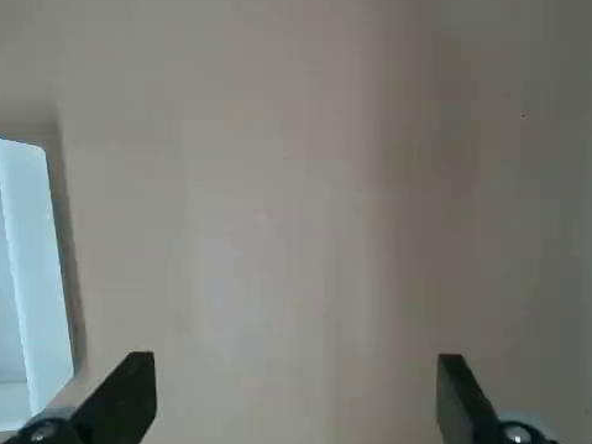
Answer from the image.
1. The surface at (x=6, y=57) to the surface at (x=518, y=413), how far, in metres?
Roughly 0.794 metres.
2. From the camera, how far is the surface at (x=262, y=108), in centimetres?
The depth is 59.5 centimetres.
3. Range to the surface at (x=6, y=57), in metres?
Maybe 0.609 metres.
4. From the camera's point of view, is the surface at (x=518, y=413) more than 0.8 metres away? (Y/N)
N.
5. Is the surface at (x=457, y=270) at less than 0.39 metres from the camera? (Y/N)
N.
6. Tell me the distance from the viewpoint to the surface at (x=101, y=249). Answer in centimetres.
Depth: 62.7 centimetres.
